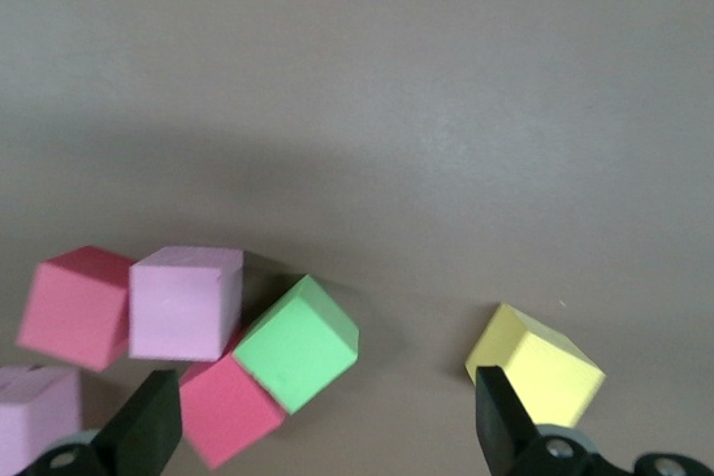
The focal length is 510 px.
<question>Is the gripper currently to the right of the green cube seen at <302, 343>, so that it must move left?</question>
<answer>yes</answer>
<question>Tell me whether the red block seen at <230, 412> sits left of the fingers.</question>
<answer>yes</answer>
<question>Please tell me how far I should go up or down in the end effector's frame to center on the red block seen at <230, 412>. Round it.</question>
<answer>down: 0.11 meters</answer>
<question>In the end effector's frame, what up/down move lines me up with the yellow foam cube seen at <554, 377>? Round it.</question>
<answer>down: 0.08 meters</answer>
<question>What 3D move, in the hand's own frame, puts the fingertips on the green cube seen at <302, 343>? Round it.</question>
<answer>left: 0.03 meters, down: 0.06 meters and forward: 0.16 meters</answer>
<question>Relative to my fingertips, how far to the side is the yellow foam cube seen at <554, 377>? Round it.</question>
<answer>right: 0.14 meters</answer>
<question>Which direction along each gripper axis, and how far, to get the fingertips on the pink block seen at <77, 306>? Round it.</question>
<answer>left: 0.18 meters, down: 0.04 meters and forward: 0.16 meters</answer>
